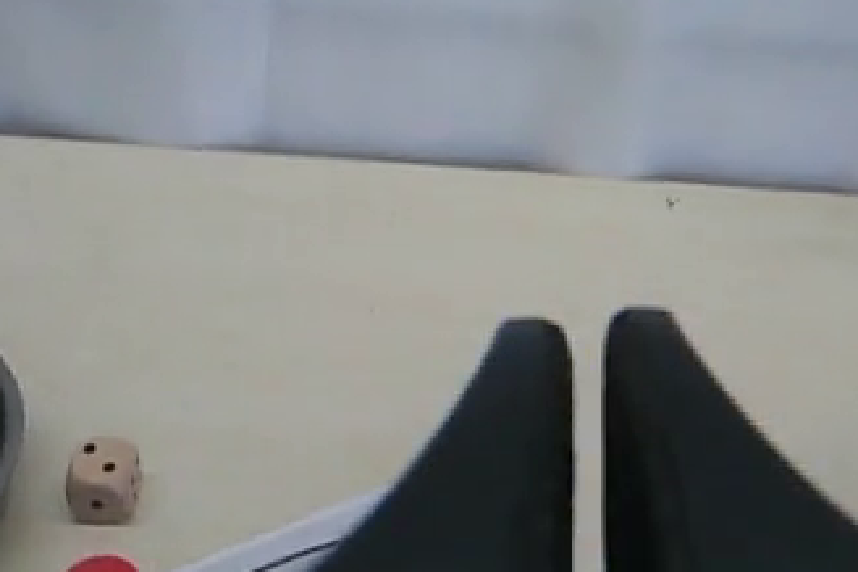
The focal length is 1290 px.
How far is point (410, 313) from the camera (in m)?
0.757
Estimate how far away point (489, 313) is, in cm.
76.3
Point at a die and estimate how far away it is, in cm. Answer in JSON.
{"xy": [103, 473], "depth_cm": 61.3}
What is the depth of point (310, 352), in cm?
72.5
